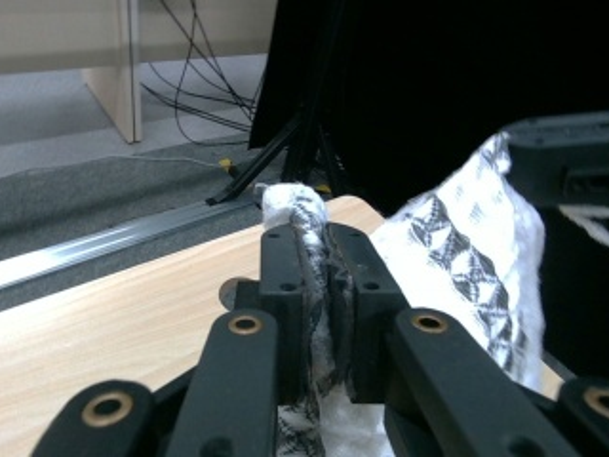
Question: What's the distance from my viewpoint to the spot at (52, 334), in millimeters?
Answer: 357 mm

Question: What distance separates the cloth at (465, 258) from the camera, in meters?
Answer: 0.144 m

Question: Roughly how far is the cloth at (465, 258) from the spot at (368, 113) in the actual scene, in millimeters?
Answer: 1194 mm

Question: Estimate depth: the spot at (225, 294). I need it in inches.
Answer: 17.2 in

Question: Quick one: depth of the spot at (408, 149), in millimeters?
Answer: 1186 mm

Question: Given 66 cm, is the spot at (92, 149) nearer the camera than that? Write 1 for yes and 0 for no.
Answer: 0

